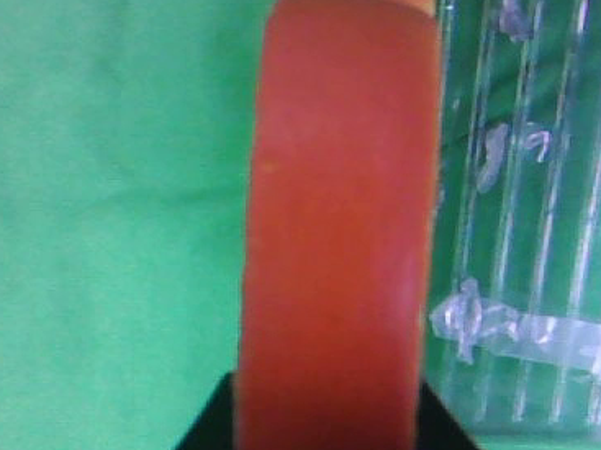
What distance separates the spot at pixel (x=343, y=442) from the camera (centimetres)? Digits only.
8.3
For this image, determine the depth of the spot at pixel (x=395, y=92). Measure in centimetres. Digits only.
7.8
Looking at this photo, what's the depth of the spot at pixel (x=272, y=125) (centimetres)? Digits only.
7.8
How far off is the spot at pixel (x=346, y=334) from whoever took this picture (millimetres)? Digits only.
80
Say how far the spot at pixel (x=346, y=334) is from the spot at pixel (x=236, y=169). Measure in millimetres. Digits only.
141
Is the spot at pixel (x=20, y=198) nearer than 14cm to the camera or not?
no
